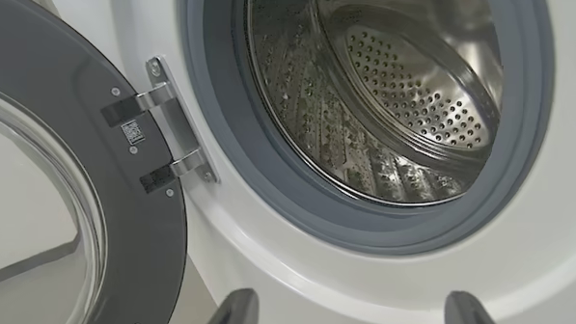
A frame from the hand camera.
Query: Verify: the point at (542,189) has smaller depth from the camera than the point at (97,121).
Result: yes
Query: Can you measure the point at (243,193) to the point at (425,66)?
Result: Straight line: 36.5 centimeters.
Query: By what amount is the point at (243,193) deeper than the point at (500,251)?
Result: 16.6 centimeters farther.
